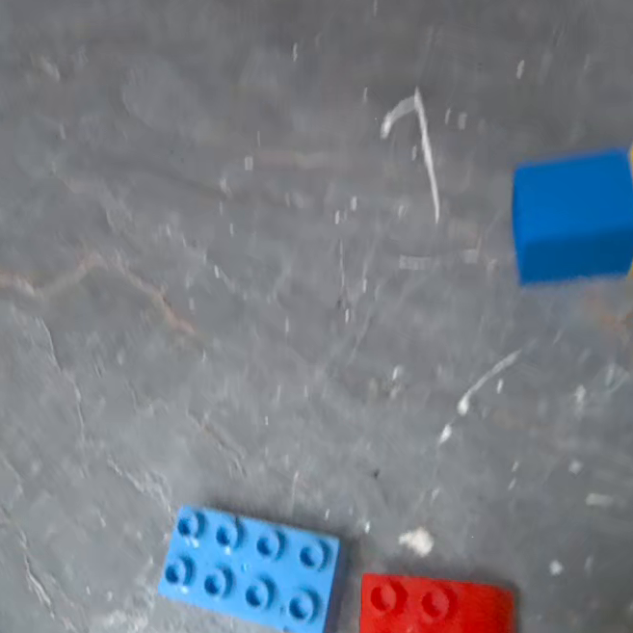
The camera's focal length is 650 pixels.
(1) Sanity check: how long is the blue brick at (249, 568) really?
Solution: 62 mm
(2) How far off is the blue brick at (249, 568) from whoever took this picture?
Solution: 231 mm
